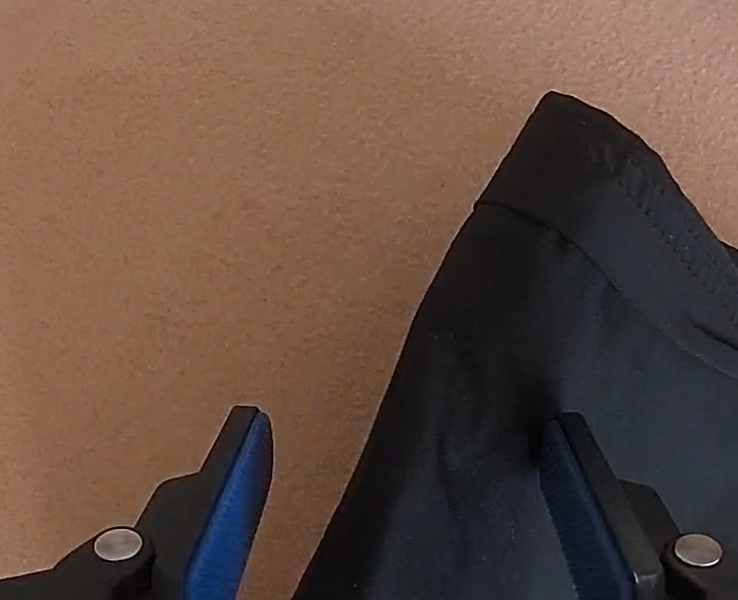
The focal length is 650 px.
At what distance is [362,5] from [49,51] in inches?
4.88

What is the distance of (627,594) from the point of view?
7.2 cm

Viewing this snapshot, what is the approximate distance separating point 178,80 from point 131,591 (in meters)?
0.18

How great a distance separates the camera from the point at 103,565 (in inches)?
2.83

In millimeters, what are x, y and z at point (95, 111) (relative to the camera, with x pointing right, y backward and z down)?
(-98, -216, -66)

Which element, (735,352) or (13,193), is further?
(13,193)

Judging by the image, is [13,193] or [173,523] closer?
[173,523]

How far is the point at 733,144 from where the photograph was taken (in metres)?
0.19

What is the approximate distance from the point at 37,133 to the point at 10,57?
4.3 centimetres

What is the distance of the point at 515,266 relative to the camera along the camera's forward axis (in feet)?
0.42

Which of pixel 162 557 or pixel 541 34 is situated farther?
pixel 541 34

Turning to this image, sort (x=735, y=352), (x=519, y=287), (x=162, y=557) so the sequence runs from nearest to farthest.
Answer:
(x=162, y=557), (x=519, y=287), (x=735, y=352)

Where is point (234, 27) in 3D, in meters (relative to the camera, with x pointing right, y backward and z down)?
(-0.048, -0.217, -0.095)

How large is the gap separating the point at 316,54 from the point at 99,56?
3.34 inches

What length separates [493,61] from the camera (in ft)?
0.67

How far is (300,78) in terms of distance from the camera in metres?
0.21

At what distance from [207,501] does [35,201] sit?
162 millimetres

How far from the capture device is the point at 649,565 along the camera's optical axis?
2.91 inches

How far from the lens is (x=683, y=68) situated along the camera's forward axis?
200 millimetres

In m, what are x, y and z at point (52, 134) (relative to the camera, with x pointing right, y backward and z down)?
(-0.115, -0.215, -0.058)

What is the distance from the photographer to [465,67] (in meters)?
0.20

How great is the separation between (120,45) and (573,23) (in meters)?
0.16

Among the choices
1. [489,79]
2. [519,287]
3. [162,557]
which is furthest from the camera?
[489,79]
